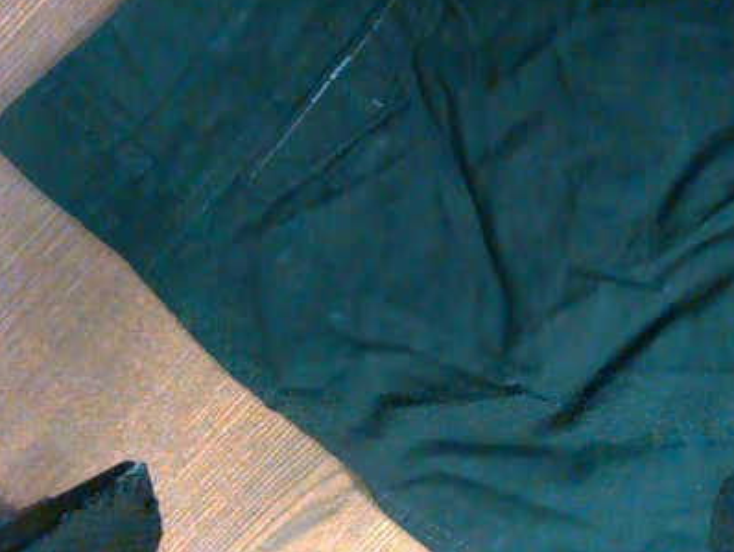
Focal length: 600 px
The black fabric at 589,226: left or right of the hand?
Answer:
Right.
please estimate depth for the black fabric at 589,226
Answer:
Around 29.5 cm.
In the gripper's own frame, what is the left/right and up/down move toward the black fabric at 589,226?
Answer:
Right: 7.5 cm; down: 2.8 cm.
